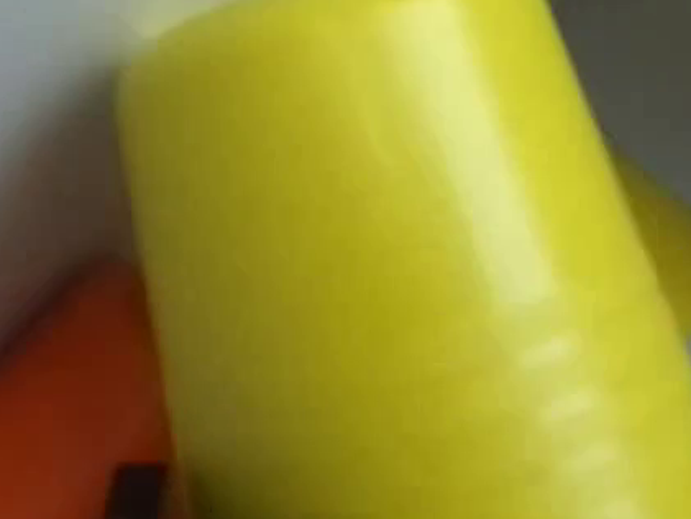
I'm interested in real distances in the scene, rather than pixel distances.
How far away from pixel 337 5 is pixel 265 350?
3.9cm

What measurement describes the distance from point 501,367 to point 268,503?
31 millimetres

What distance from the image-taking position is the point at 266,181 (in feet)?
0.450

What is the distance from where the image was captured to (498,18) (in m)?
0.144

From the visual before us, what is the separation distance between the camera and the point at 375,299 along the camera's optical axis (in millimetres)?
134

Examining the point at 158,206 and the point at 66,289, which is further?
the point at 66,289

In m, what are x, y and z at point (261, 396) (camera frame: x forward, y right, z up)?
(0.139, -0.010, -0.016)

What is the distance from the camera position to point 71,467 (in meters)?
0.179

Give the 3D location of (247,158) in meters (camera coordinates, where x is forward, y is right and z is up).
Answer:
(0.138, -0.011, 0.011)

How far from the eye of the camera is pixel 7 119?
144 mm

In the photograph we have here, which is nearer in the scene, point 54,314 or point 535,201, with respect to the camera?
point 535,201

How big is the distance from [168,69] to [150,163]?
0.48 inches

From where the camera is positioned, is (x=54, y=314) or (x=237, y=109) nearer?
(x=237, y=109)

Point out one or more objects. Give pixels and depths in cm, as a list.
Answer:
- yellow cup [417, 324]: 13.3 cm

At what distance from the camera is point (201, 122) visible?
5.55 inches

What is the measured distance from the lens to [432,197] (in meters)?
0.135

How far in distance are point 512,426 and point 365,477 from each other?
1.7 cm

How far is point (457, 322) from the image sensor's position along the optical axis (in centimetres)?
13.3
